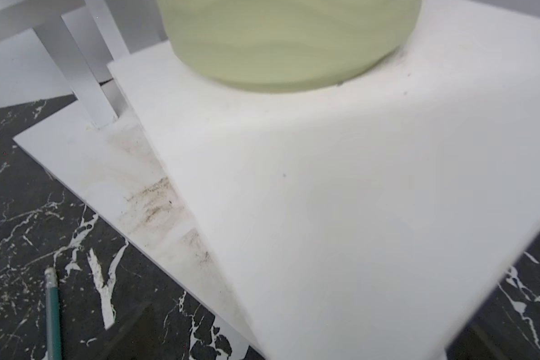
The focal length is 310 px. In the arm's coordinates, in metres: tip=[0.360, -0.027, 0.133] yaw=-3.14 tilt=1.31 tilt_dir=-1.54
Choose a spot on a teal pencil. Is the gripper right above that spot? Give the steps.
Teal pencil: pixel (51, 294)
Going straight down, the gripper lands at: (302, 321)
Error right in the picture: about -0.199 m
Error up in the picture: about 0.063 m
Picture right, in the arm's axes = (cos(yaw), sin(yaw)) = (cos(-3.14), sin(-3.14)) = (-1.000, -0.002)
Picture up, in the arm's axes = (-sin(yaw), cos(yaw)) = (0.002, -1.000)
Move = error right * picture right + error up * picture up = -0.199 * (-1.000, -0.002) + 0.063 * (0.002, -1.000) = (0.199, -0.063) m
Goal = tip + move = (0.360, -0.027) + (0.199, -0.063) = (0.559, -0.090) m
Length of the move = sqrt(0.199^2 + (-0.063)^2) = 0.209 m
Lined up (within 0.02 m)? 0.209 >= 0.02, so no
